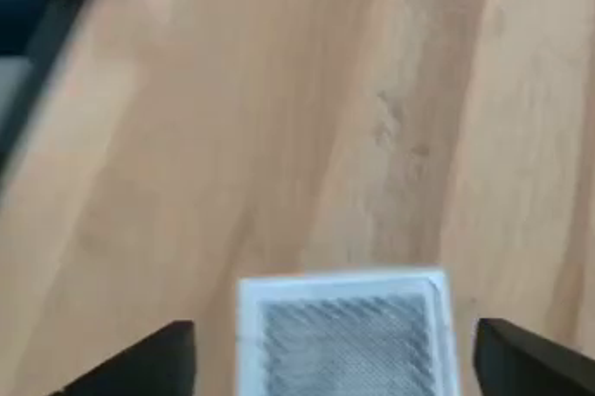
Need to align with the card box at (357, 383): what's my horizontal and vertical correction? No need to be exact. right 1 cm, down 4 cm
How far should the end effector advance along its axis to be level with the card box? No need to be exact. roughly 4 cm
